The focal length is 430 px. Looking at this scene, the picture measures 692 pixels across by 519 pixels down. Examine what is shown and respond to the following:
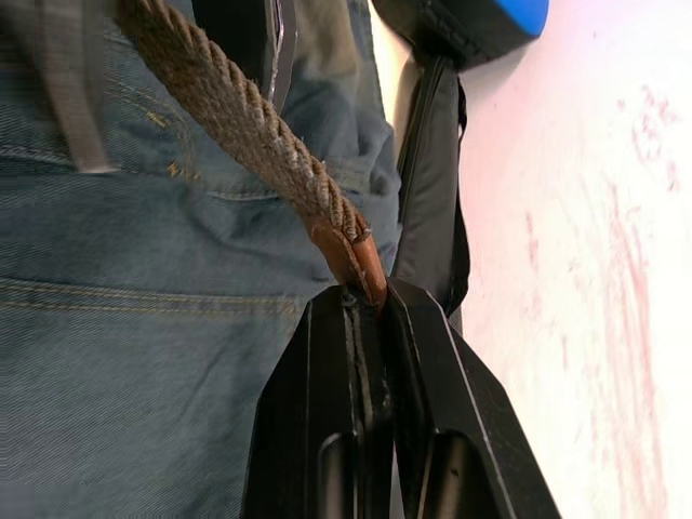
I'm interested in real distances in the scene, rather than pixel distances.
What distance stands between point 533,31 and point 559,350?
1.251 ft

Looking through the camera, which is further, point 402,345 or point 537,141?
point 537,141

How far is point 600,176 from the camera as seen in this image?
0.496 m

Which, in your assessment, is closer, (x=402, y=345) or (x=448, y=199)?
(x=402, y=345)

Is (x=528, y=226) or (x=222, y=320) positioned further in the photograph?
(x=528, y=226)

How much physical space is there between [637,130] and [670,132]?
32 mm

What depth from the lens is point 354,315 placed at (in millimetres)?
76

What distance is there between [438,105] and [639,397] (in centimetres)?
40.1

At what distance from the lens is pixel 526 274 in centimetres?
52.6

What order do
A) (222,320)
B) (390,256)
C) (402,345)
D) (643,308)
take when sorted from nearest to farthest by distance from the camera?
(402,345)
(222,320)
(390,256)
(643,308)

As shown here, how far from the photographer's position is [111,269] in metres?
0.172

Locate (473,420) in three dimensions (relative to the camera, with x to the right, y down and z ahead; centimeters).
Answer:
(1.8, 2.3, 5.9)

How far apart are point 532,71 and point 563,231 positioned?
228mm

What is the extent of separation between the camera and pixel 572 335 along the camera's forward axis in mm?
480

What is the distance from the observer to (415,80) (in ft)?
1.877

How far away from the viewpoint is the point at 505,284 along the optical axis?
1.764 feet

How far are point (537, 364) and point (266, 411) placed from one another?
505 millimetres

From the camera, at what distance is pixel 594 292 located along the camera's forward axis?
476 millimetres

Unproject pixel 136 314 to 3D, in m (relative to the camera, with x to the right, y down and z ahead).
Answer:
(-0.088, 0.024, 0.178)

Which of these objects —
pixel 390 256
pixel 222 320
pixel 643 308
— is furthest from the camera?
pixel 643 308

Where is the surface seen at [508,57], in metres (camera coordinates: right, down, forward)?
(0.229, -0.280, 0.593)

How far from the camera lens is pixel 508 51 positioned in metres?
0.540

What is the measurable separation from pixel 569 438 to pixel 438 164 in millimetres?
341
